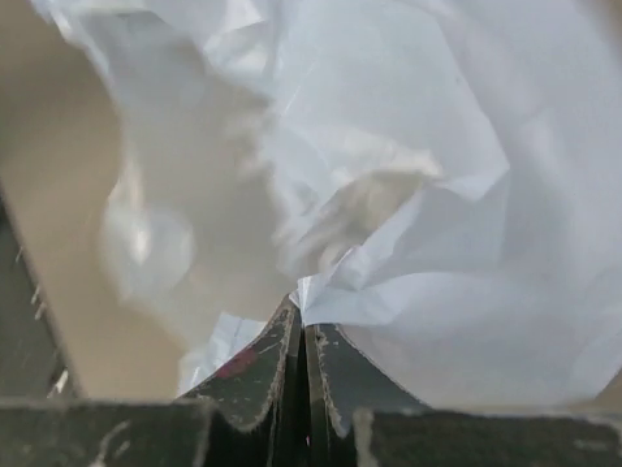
Q: distance between pixel (29, 17) and pixel (549, 233) in mm?
535
Tell which is farther away: pixel (29, 17) or pixel (180, 319).
pixel (29, 17)
What distance separates pixel (549, 233) from the camera in mm?
357
